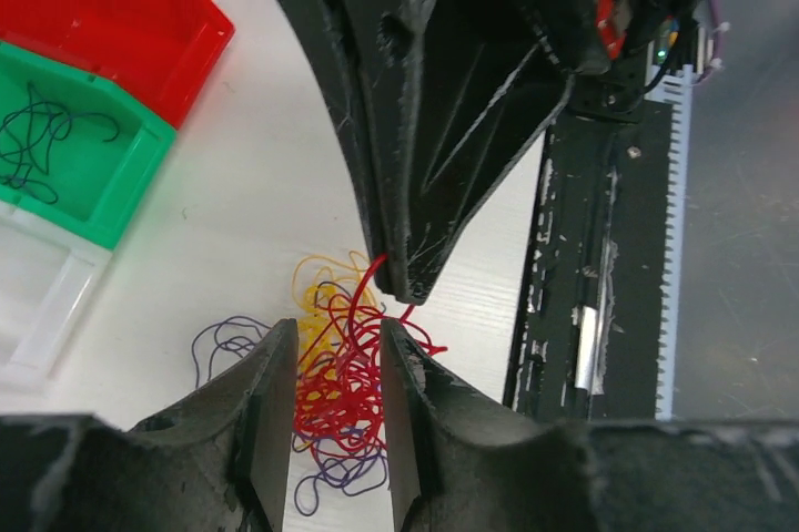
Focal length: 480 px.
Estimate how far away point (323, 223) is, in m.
0.432
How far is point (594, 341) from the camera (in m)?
0.404
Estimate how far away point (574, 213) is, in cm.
43.4
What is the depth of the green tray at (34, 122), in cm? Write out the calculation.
True size ≈ 12.0 cm
Edge pixels: (1, 199), (60, 63)
Apparent size = √((60 - 1)² + (199 - 63)²) = 148 px
Depth = focal length · true size / apparent size = 480 · 12.0 / 148 = 38.9 cm
